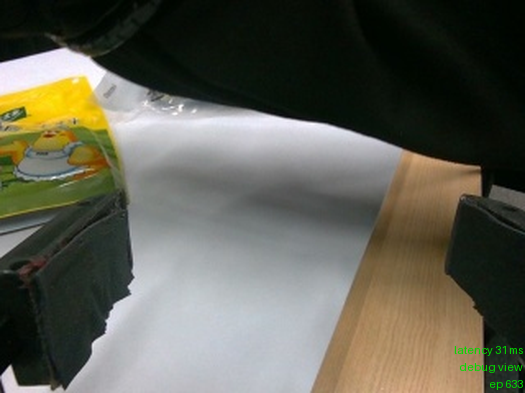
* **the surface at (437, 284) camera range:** 22.9 centimetres.
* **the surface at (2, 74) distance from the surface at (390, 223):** 46.4 centimetres.
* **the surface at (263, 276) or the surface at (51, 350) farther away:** The surface at (263, 276).
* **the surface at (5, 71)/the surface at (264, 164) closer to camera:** The surface at (264, 164).
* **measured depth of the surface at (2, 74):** 41.7 centimetres.
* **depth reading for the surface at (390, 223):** 27.7 centimetres.
